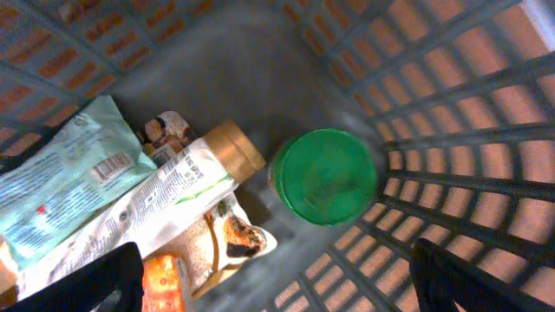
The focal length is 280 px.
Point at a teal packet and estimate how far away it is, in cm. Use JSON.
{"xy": [91, 164], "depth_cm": 20.8}
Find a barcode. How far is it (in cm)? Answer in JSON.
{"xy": [116, 164], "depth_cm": 21.0}
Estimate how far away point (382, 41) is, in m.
0.19
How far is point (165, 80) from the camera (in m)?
0.25
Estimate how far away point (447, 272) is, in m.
0.08
